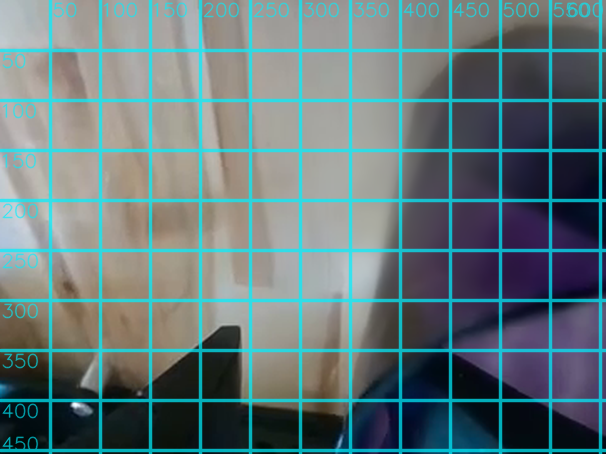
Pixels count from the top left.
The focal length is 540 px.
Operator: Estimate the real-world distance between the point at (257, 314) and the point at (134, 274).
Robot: 57 millimeters
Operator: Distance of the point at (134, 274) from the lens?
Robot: 233 millimeters
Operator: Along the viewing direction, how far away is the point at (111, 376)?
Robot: 274 millimeters
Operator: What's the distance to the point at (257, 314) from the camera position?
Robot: 236 millimeters
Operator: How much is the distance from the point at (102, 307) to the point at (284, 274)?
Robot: 94 millimeters
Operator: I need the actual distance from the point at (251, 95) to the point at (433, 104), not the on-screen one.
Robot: 58 millimeters
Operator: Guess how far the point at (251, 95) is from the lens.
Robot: 176 millimeters
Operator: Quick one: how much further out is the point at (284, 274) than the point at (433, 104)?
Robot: 67 millimeters
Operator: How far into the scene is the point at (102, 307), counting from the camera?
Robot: 249 millimeters
